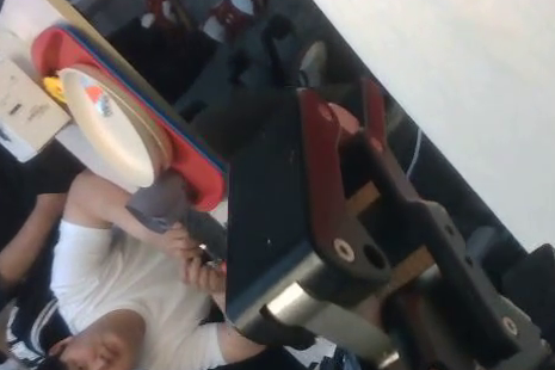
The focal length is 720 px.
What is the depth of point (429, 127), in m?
0.691
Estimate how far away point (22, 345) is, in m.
2.044
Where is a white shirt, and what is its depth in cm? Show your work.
Position in the image: (106, 271)
Endpoints: (55, 256), (221, 353)
Span in pixels = sqrt((221 - 55)^2 + (353 - 256)^2) = 192 px
Real span: about 46.8 cm
Distance from the camera = focal length * real span / span in pixels = 720 * 46.8 / 192 = 175.5 cm
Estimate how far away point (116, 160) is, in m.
1.337
